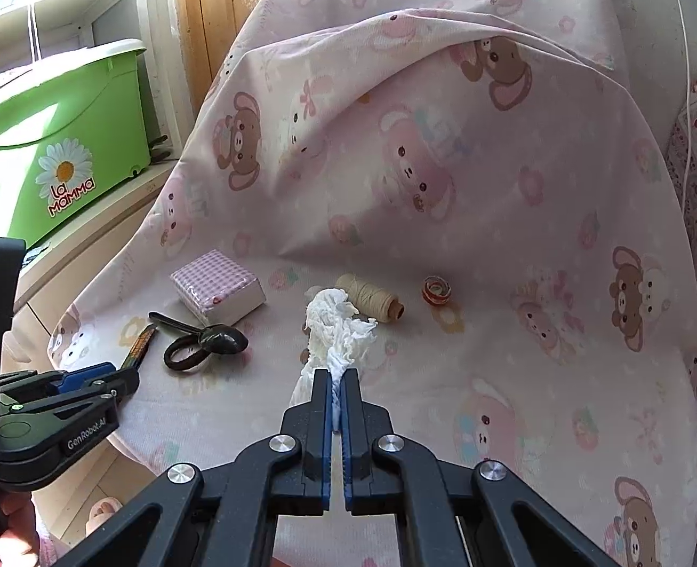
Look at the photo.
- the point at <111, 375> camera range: 17.7cm
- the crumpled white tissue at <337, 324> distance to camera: 14.5cm
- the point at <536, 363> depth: 20.2cm
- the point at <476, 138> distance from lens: 18.6cm
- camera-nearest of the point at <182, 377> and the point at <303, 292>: the point at <182, 377>
